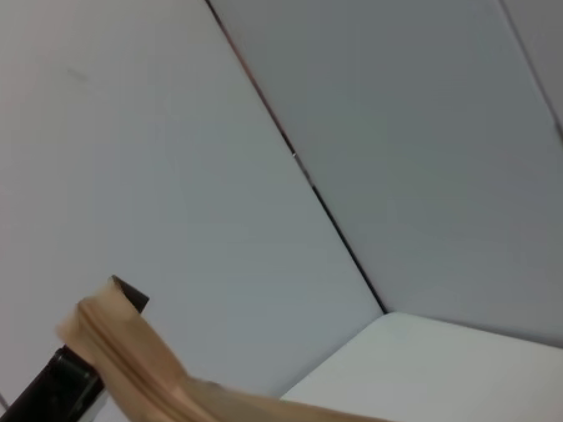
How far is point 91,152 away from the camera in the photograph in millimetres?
801

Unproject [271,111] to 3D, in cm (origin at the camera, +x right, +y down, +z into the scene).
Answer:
(-1.1, -11.5, 87.1)

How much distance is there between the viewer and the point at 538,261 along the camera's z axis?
0.64 metres

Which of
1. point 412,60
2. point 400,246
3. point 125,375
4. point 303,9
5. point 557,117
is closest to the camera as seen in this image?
point 125,375

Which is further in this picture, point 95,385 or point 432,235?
point 432,235

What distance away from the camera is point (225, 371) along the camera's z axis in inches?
34.01

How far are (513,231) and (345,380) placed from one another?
0.28 m

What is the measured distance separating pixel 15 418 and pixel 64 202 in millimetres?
545

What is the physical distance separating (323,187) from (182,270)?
18.9cm

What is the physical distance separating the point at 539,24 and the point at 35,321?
0.57 meters

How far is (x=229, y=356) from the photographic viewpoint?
0.86 meters

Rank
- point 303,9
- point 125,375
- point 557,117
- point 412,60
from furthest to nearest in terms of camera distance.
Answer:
point 303,9
point 412,60
point 557,117
point 125,375

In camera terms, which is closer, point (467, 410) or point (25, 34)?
point (467, 410)

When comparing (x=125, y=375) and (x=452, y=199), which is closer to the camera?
(x=125, y=375)

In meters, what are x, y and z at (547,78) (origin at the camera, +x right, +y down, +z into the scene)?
(0.185, -0.093, 0.522)

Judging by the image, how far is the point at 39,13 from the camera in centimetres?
77.5

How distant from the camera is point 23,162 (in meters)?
0.78

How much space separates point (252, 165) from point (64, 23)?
24.6 centimetres

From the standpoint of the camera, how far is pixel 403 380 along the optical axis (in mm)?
764

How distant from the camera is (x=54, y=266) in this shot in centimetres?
79.4

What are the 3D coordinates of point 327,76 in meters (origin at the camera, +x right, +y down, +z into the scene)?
(0.046, -0.134, 0.749)

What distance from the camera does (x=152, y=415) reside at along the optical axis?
0.26 meters

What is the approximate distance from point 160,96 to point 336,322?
33.6cm
